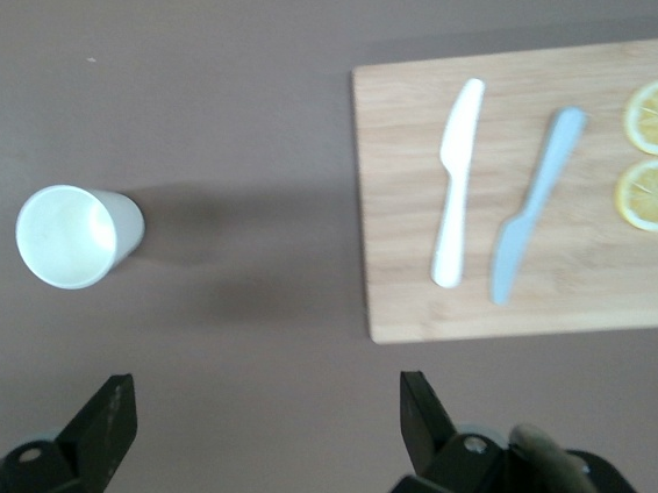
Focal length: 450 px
From the wrist camera, does the cutting board at x=592, y=274 show up left or right of the gripper? Answer in JSON.
Answer:
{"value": "right"}
Under 40 cm from my fingertips to the cup at x=76, y=231? Answer in JSON.
Answer:
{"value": true}
How far should I advance the hand so its fingertips are level with the cutting board at x=592, y=274 in centimeters? Answer in JSON.
Answer:
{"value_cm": 21.5}
